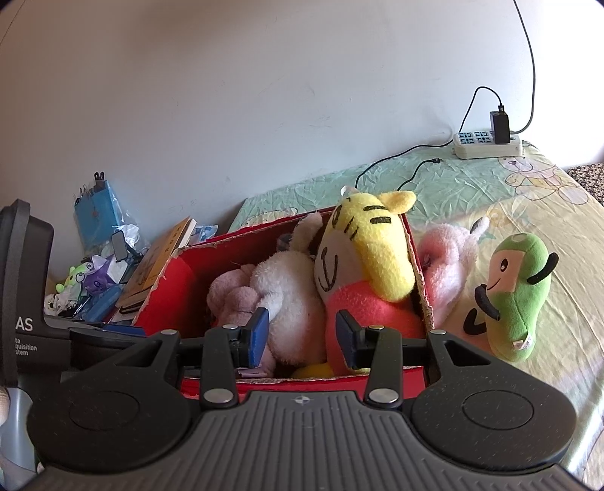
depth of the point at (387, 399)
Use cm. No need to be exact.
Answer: Roughly 5 cm.
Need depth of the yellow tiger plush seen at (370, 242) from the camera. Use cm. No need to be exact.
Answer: Roughly 20 cm.
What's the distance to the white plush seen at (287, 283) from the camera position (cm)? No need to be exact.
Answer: Roughly 26 cm.
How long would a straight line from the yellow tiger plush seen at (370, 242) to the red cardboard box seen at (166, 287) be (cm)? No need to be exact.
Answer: Roughly 26 cm.
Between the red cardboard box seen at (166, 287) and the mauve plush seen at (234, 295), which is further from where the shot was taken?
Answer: The red cardboard box.
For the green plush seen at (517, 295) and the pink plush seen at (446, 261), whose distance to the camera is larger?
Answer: The pink plush.
